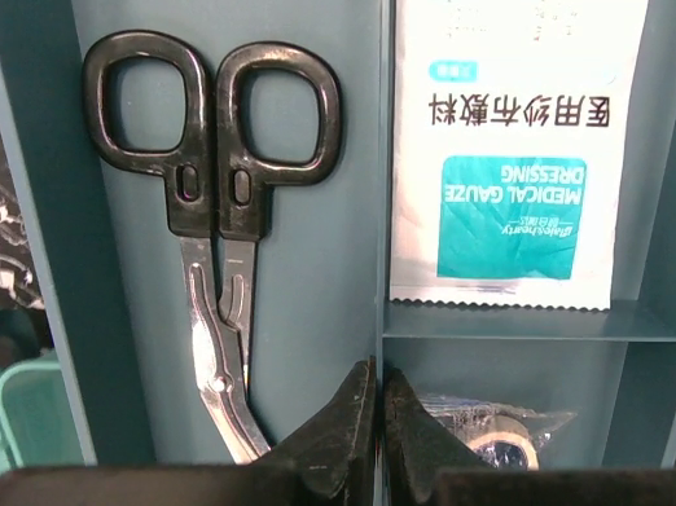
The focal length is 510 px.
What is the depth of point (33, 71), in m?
0.110
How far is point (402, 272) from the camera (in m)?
0.136
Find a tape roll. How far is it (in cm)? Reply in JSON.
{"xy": [501, 429], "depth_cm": 14.9}
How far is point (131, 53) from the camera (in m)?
0.121
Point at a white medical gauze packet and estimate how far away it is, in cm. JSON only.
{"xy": [516, 82], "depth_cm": 12.0}
